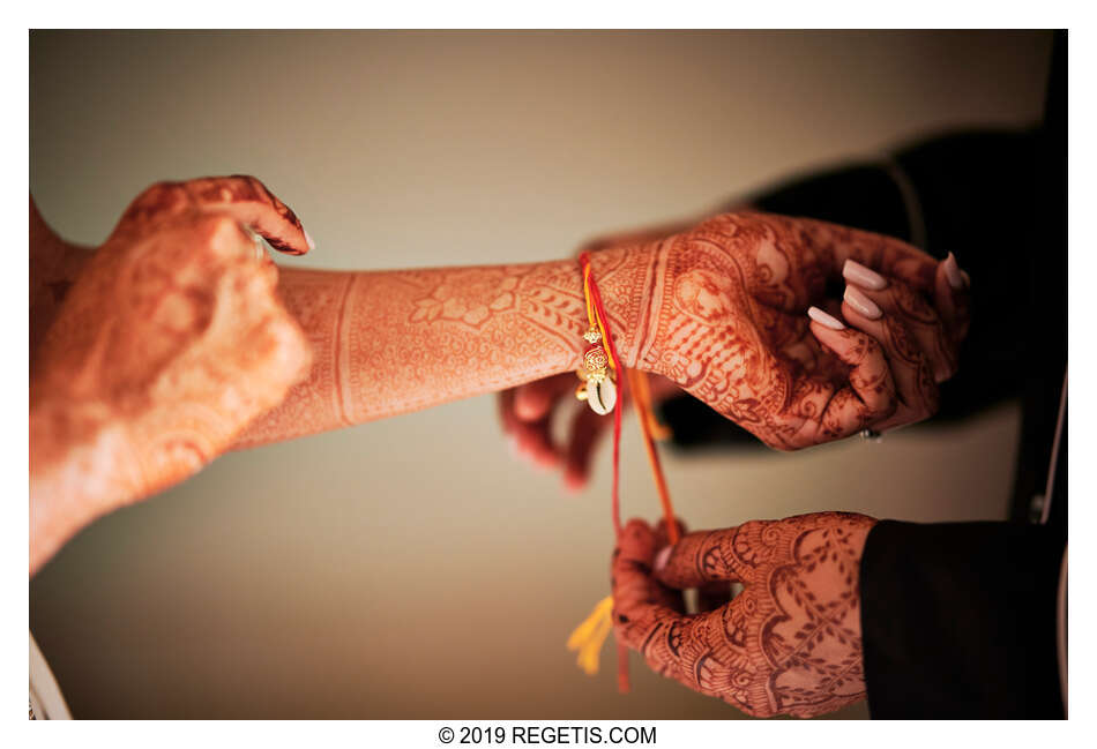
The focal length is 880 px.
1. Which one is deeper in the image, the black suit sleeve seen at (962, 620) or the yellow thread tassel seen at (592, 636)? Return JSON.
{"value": "yellow thread tassel"}
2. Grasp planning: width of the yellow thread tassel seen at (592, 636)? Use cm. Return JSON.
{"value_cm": 1.7}
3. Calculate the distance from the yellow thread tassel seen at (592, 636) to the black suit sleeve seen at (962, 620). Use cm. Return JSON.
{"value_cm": 20.1}
